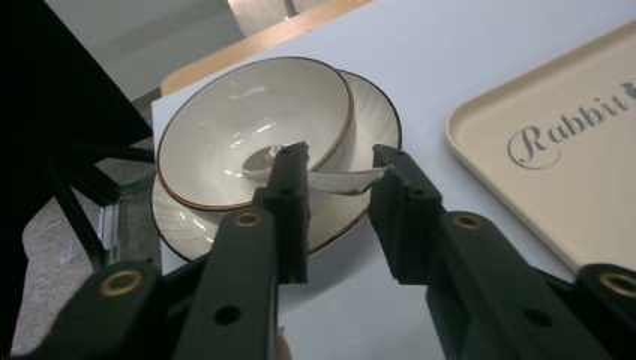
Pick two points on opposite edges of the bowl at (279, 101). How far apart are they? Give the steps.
True size ≈ 11.4 cm
Edge pixels: (158, 169), (350, 94)
Size in pixels = sqrt((350 - 158)^2 + (169 - 94)^2) = 206 px
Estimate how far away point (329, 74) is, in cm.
19.4
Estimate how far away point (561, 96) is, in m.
0.226
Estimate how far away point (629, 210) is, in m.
0.170
